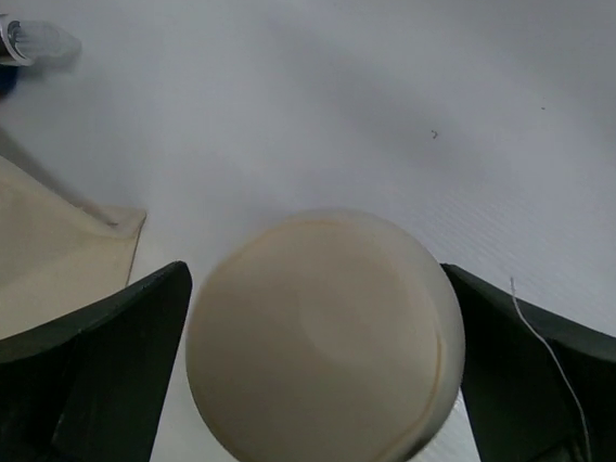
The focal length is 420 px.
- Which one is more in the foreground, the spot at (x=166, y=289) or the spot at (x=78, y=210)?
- The spot at (x=166, y=289).
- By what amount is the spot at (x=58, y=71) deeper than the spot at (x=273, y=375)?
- 19.4 centimeters.
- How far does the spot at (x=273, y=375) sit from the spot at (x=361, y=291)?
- 2.5 centimeters.
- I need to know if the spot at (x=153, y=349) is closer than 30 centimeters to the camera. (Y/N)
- Y.
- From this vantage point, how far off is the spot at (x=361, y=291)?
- 8.7 centimeters.
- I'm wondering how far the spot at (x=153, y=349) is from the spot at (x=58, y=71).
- 24.4 centimeters.
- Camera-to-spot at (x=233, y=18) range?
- 27.4 centimeters.
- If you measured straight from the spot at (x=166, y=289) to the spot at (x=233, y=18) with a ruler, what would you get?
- 21.2 centimeters.
